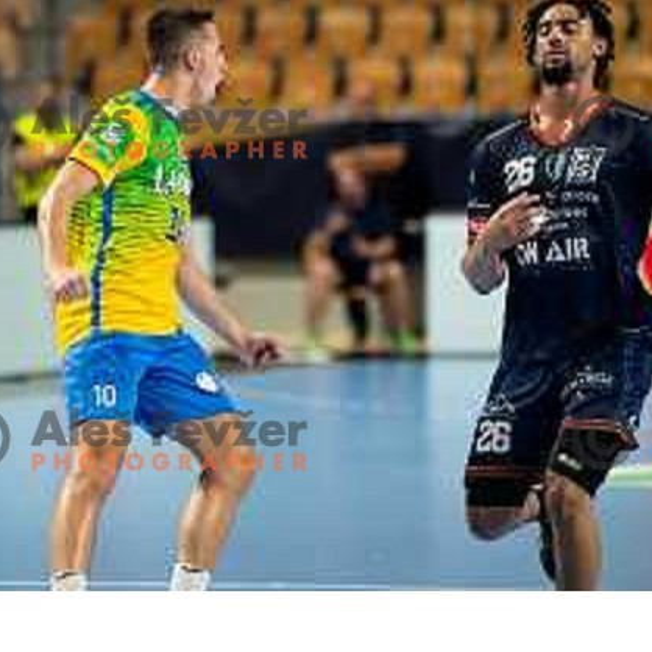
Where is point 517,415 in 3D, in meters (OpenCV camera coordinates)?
(0.59, 0.27, 7.99)

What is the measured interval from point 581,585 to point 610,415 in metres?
0.57

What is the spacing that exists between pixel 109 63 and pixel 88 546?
638cm

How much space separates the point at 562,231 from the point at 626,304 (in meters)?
0.30

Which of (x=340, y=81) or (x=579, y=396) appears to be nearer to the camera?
(x=579, y=396)

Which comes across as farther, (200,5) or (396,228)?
(396,228)

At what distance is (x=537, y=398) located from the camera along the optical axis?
26.1ft

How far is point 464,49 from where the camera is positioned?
1504 cm

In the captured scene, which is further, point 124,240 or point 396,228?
point 396,228

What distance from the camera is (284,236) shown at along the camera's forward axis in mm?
15429

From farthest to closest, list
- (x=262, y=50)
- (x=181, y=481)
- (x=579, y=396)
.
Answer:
1. (x=262, y=50)
2. (x=181, y=481)
3. (x=579, y=396)

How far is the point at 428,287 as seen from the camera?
15.3m

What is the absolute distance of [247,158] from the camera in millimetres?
15113

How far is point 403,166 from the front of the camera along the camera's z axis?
50.0 feet

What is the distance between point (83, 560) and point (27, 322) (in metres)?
6.02

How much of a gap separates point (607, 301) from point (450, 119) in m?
7.33

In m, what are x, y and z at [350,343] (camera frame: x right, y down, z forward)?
(0.14, 0.10, 15.00)

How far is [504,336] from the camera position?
8121 millimetres

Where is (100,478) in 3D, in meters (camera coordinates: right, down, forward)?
(-0.69, 0.46, 7.94)

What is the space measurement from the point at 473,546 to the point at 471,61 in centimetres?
622

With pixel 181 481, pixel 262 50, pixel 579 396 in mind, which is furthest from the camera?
pixel 262 50

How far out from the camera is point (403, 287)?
1521cm

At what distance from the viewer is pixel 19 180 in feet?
45.9
